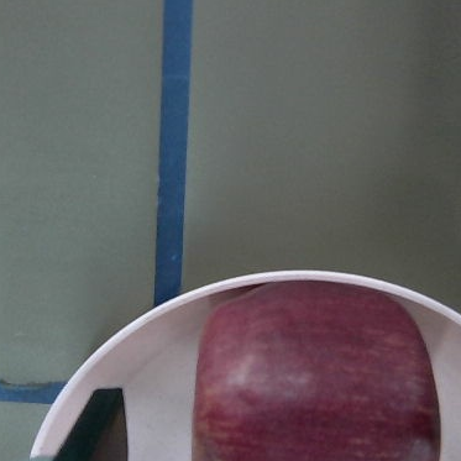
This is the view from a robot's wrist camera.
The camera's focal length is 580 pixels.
Query: How should the jaws travel relative to themselves to get to the apple at (315, 444)? Round it.
Result: Reaching the apple at (315, 444) means the fingers travel 0 cm to the right, 0 cm down and 2 cm back.
